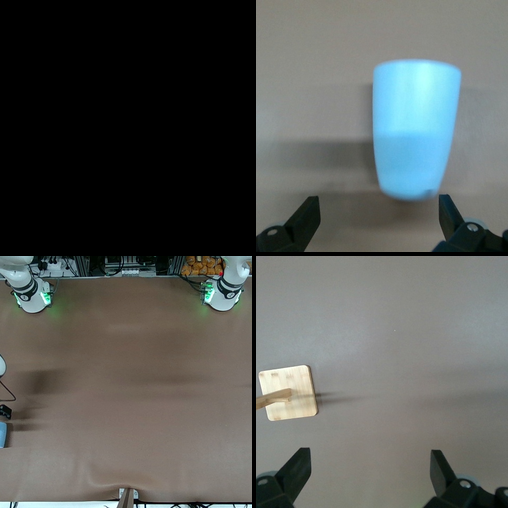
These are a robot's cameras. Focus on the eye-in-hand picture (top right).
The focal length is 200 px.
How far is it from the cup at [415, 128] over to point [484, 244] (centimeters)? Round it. 8
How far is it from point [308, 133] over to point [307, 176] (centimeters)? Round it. 5
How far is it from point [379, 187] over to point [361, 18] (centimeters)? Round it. 19
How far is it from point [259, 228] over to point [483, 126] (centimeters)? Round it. 26
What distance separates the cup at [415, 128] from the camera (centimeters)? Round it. 14
